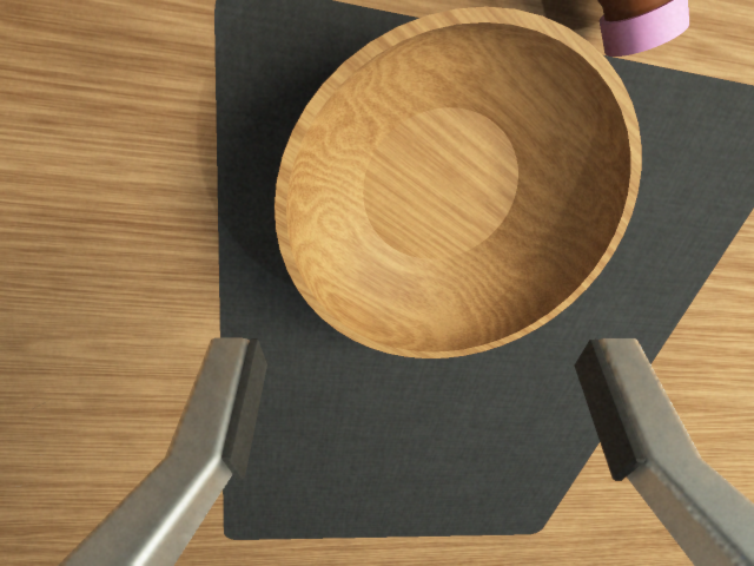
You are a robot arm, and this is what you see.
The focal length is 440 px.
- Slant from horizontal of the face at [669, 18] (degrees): 5
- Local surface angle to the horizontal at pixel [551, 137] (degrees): 35
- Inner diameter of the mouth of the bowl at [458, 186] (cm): 15
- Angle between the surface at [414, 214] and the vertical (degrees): 90
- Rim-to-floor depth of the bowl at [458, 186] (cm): 4
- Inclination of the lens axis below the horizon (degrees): 57
